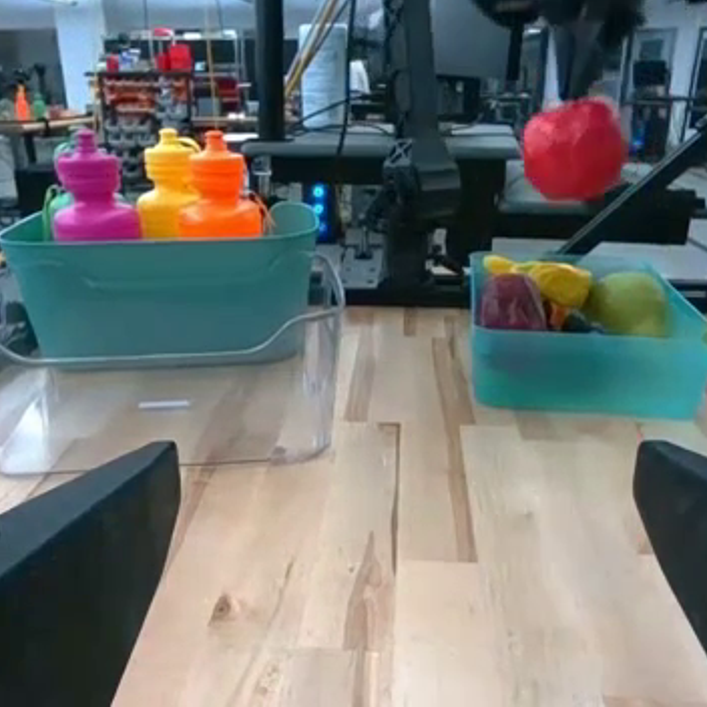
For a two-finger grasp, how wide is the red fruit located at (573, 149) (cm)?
7.4

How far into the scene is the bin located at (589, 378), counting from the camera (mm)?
495

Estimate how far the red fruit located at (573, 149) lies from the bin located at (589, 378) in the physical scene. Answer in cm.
17.1

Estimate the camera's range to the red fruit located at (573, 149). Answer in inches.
18.7

